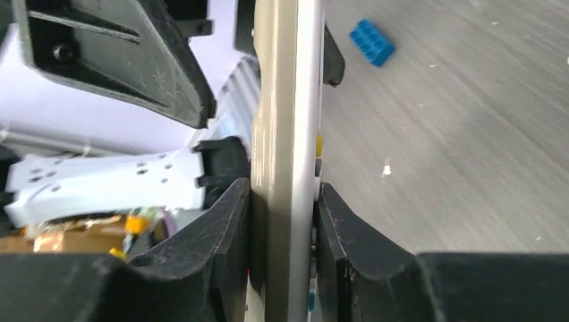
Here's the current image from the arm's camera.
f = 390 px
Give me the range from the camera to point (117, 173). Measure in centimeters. 42.6 centimeters
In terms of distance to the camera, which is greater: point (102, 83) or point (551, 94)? point (551, 94)
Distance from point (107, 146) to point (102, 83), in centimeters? 68.3 centimeters
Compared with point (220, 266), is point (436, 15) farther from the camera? yes
